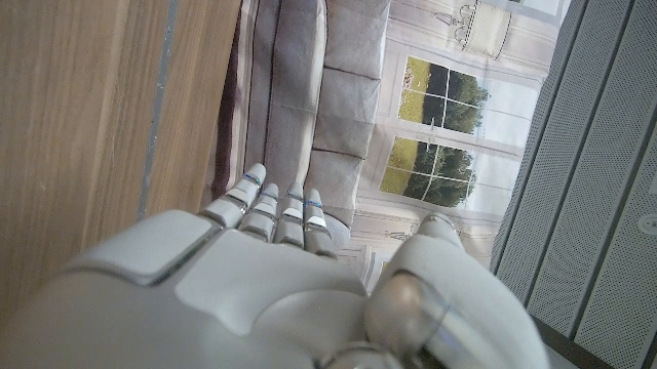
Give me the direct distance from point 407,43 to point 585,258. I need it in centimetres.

approx. 119.4 cm

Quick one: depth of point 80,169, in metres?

approx. 0.209 m

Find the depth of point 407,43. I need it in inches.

approx. 23.2 in

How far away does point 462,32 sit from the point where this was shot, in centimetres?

approx. 61.4 cm

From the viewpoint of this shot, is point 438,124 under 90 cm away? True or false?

true

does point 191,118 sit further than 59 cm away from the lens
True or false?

false

